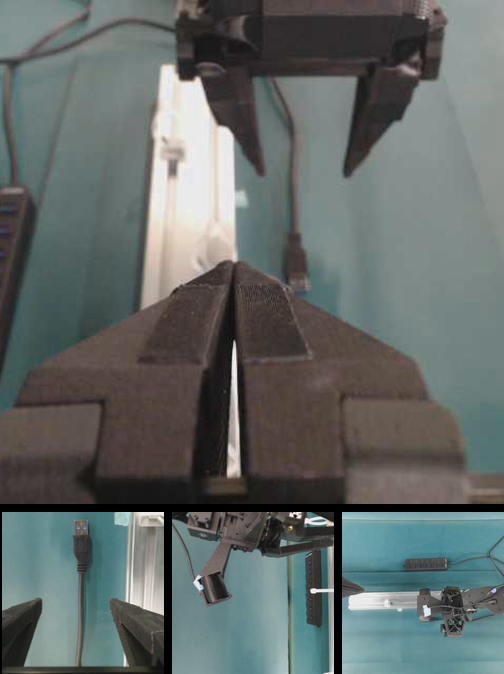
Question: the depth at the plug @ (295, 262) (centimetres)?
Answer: 46.6

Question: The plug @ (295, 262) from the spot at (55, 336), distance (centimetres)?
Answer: 16.7

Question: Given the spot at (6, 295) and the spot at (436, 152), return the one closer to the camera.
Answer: spot at (6, 295)

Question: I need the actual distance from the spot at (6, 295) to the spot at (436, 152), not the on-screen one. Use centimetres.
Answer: 34.6

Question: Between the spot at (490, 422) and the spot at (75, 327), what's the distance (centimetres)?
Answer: 26.2

